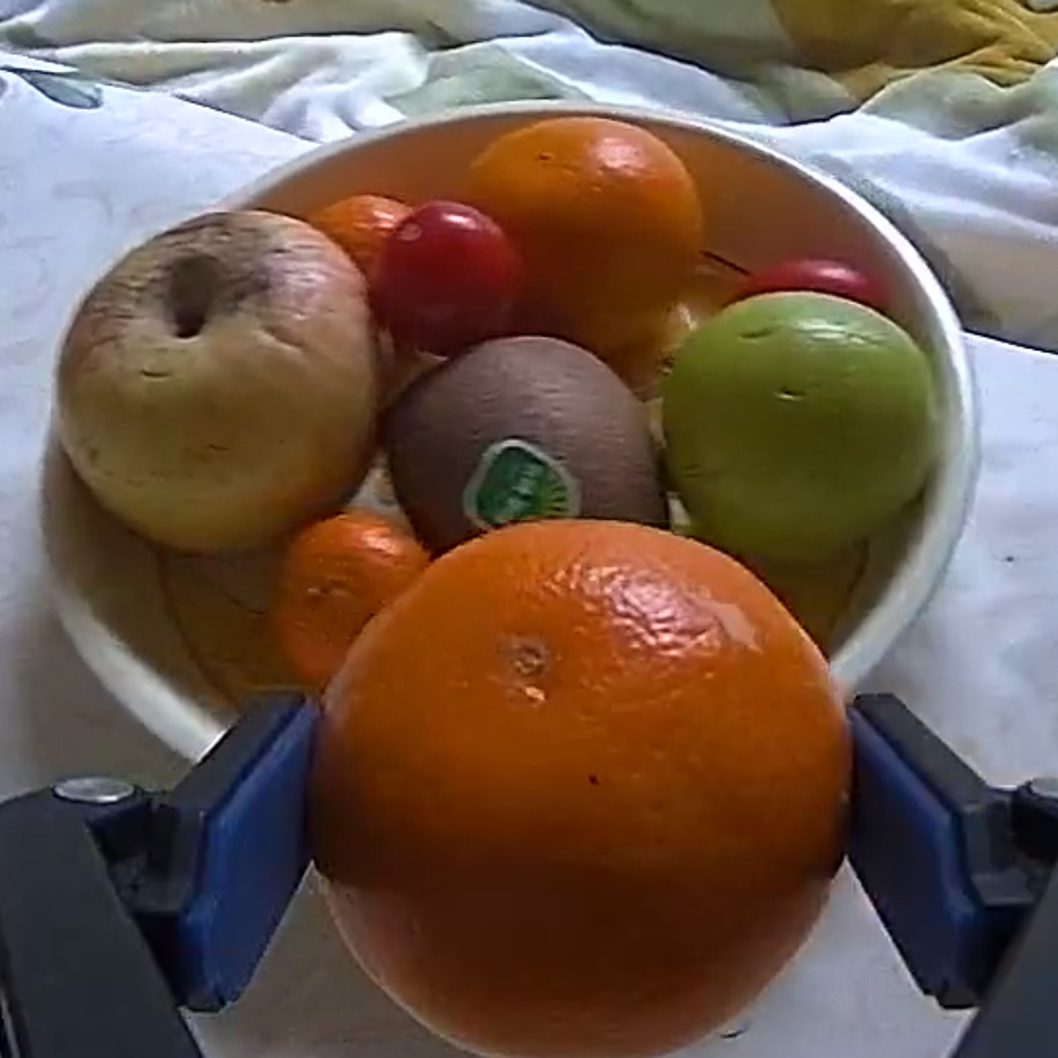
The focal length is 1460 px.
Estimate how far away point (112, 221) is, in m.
0.412
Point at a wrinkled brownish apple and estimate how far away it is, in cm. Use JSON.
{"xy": [221, 400], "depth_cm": 27.3}
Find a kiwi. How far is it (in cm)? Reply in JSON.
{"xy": [532, 439], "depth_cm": 27.8}
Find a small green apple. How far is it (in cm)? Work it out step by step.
Location: (805, 419)
Endpoints: (665, 434), (935, 420)
Span in the image = √((935 − 665)² + (434 − 420)²) = 270 px
Physical span ≈ 5.3 cm
Depth = focal length × physical span / span in the image = 1460 × 5.3 / 270 = 28.7 cm
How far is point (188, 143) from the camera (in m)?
0.437
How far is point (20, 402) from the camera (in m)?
0.364
